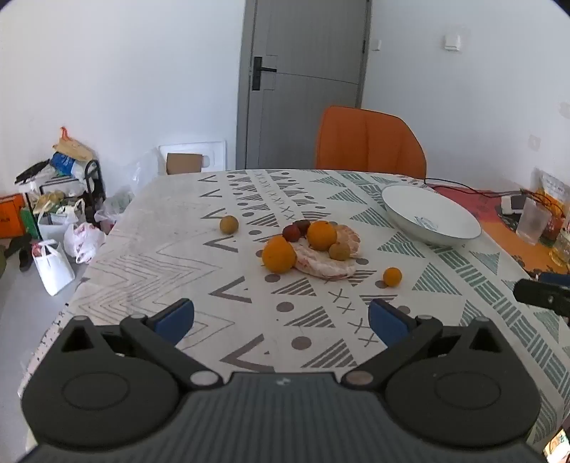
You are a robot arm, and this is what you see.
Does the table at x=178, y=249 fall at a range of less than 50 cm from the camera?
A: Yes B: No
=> A
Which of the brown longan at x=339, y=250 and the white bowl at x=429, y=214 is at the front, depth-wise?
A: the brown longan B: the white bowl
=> A
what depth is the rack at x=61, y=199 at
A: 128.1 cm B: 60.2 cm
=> A
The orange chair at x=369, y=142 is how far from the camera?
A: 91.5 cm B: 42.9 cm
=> A
